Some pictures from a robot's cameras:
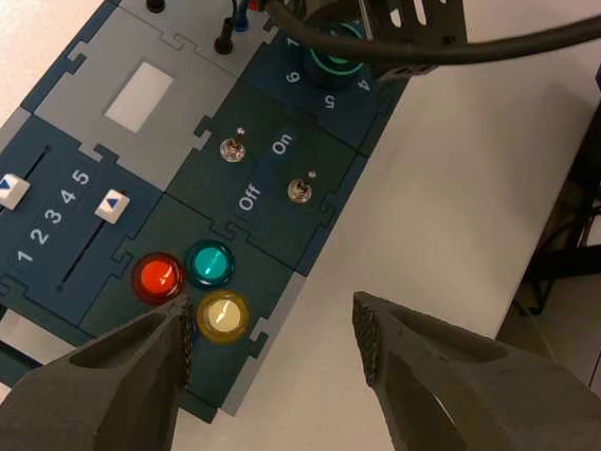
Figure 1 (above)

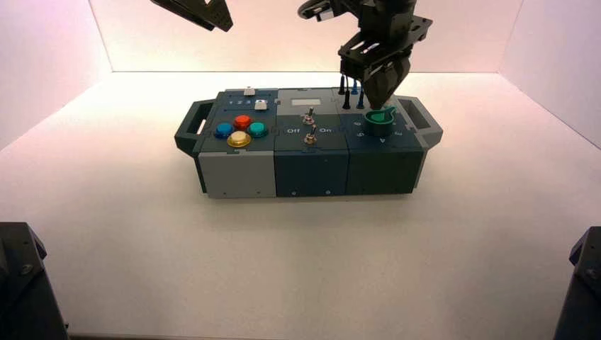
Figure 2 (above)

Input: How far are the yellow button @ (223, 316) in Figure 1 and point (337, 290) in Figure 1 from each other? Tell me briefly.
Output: Roughly 15.1cm.
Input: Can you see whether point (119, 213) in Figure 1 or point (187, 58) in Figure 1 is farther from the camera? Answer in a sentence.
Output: I think point (187, 58) in Figure 1.
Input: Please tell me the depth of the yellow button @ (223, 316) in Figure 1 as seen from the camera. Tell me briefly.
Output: About 27.3cm from the camera.
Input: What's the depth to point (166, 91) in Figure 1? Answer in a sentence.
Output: Point (166, 91) in Figure 1 sits about 30.2cm away.
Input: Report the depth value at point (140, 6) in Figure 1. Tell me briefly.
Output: Around 30.9cm.
